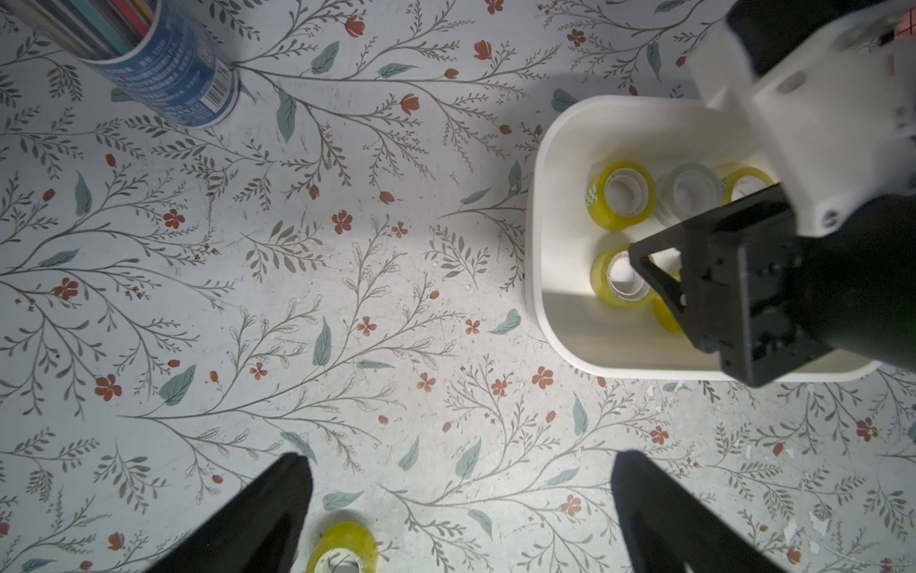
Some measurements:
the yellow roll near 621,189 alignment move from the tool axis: right: 13.0 cm / up: 3.7 cm
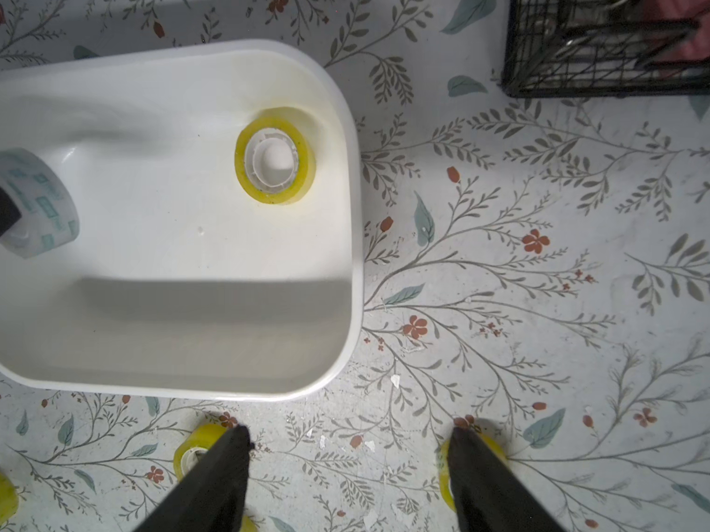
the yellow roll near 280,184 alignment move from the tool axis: left: 4.9 cm / up: 4.2 cm
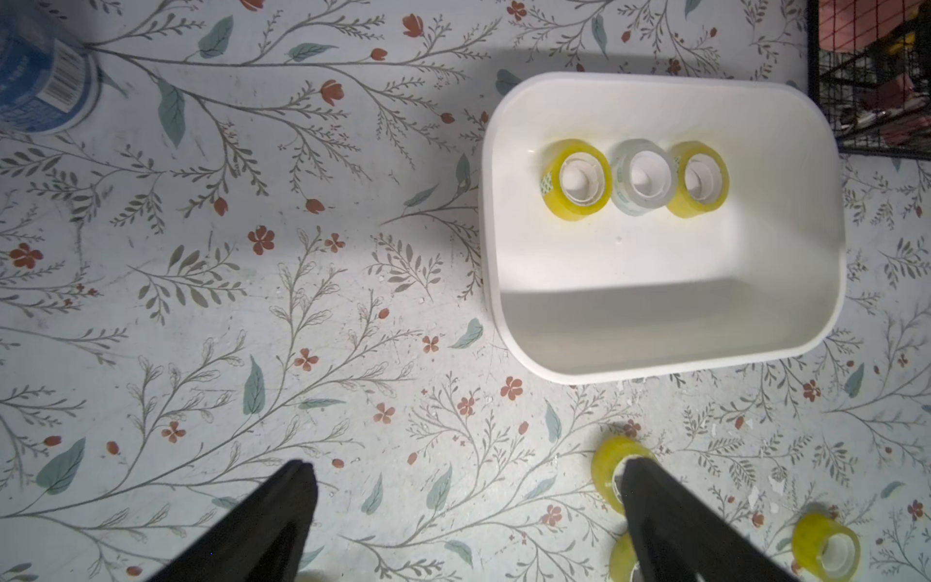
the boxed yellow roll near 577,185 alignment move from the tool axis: right: 8.6 cm / up: 4.3 cm
